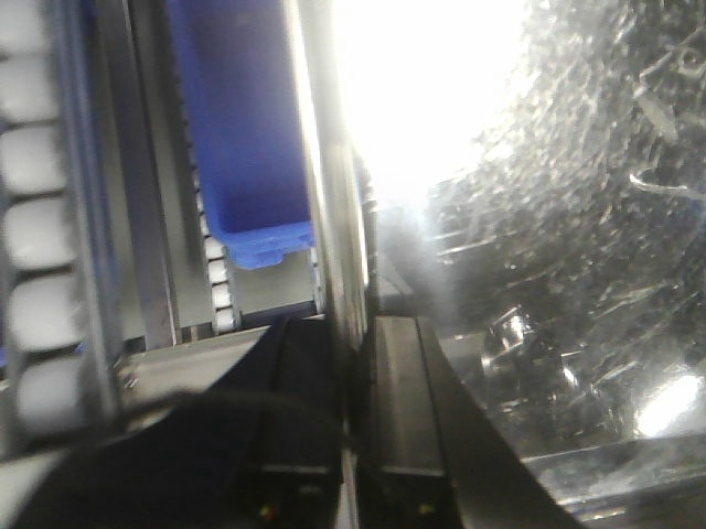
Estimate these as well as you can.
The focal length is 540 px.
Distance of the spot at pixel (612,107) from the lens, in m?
0.26 meters.
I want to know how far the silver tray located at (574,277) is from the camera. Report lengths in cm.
28 centimeters.
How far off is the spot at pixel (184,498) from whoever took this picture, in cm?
6 centimeters.
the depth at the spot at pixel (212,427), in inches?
3 inches.
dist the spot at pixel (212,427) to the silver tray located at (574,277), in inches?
10 inches.
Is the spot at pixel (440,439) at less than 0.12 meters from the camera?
Yes.
